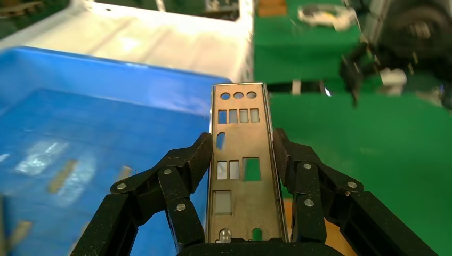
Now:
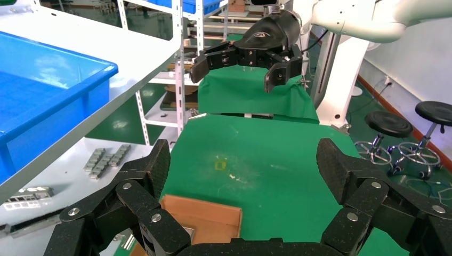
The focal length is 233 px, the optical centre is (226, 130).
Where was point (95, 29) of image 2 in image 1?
[159, 21]
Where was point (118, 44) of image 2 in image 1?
[188, 36]
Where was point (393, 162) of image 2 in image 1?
out of view
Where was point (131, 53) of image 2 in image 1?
[208, 45]
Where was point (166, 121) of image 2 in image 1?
hidden
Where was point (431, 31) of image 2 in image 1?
out of view
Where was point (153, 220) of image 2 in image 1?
on the gripper
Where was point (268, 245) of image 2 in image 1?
on the gripper
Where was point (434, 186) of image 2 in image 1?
out of view
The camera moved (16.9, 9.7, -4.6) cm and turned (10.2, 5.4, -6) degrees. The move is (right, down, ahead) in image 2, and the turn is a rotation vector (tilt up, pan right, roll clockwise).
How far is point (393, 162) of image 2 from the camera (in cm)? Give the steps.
Same point in image 1: out of view, so can't triangulate
Estimated depth: about 194.5 cm
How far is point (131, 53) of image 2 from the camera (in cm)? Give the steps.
Same point in image 1: (208, 45)
Lens distortion: small
Without the rotation = (208, 45) rotated by (-10.2, -5.4, 6) degrees = (194, 86)
Disparity in x = 194 - 131 = 63 px
Pixels from centre = 194 - 226 = -32 px
Depth = (focal length * move right - pixels from centre * move ahead) / disparity = (233 * 16.9 - (-32) * (-4.6)) / 63 = (3937.7 - 147.2) / 63 = 3790.5 / 63 = 60.2 cm
